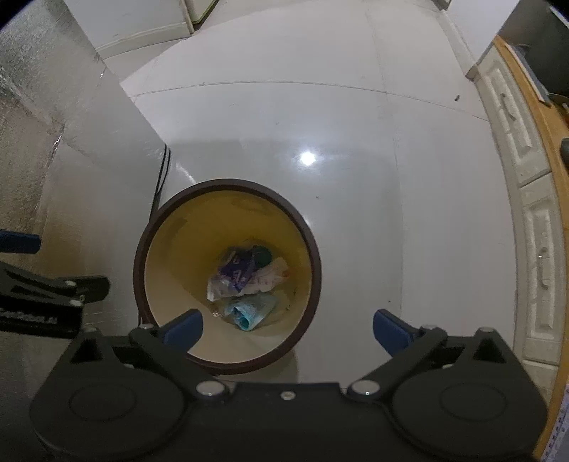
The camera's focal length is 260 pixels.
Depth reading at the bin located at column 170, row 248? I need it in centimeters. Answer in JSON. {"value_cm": 38.6}
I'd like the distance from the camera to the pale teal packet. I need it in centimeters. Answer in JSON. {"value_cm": 50.1}
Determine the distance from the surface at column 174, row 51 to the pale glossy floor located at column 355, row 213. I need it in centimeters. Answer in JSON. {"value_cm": 87.1}
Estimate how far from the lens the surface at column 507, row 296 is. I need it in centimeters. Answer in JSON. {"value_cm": 56.5}
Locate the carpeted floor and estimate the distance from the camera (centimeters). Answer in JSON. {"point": null, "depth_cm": null}
